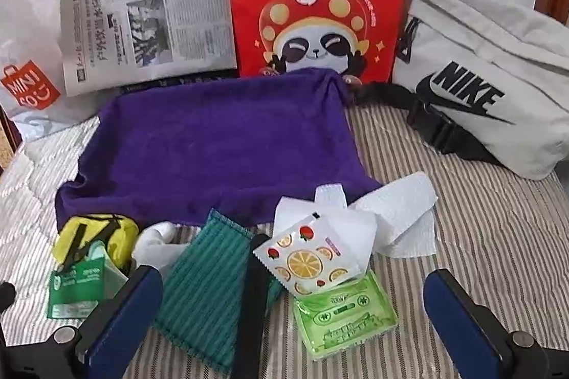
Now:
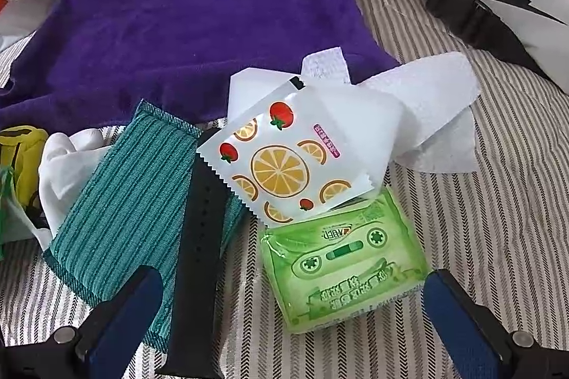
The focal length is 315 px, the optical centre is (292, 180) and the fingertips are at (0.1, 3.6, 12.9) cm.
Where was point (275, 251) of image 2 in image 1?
[302, 310]
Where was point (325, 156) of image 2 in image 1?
[332, 255]
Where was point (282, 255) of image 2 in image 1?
[307, 313]
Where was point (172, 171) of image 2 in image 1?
[236, 261]
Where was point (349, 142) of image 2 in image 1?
[346, 247]
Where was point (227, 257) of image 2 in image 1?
[270, 316]
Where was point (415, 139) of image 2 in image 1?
[389, 238]
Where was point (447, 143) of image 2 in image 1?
[413, 237]
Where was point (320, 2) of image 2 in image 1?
[325, 126]
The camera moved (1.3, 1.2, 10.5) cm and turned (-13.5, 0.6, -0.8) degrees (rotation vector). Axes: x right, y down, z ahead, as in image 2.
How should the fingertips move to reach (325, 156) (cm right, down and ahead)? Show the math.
In image 1: (332, 255)
Lens distortion: too large to triangulate
Estimated depth ≈ 14.5 cm
Right of the camera = (x - centre x) · depth / focal length = (325 - 292) · 14.5 / 315 = 1.5 cm
Down from the camera = (y - centre y) · depth / focal length = (156 - 180) · 14.5 / 315 = -1.1 cm
Offset = (right, down, depth) - fingertips = (1.5, -1.1, 14.5) - (0.1, 3.6, 12.9) = (1.4, -4.7, 1.6) cm
Would closing now pinch that exact spot? no
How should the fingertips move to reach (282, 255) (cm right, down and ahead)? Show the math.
In image 1: (307, 313)
Lens distortion: too large to triangulate
Estimated depth ≈ 14.4 cm
Right of the camera = (x - centre x) · depth / focal length = (282 - 292) · 14.4 / 315 = -0.5 cm
Down from the camera = (y - centre y) · depth / focal length = (255 - 180) · 14.4 / 315 = 3.4 cm
Offset = (right, down, depth) - fingertips = (-0.5, 3.4, 14.4) - (0.1, 3.6, 12.9) = (-0.6, -0.2, 1.5) cm
Would closing now pinch that exact spot? maybe
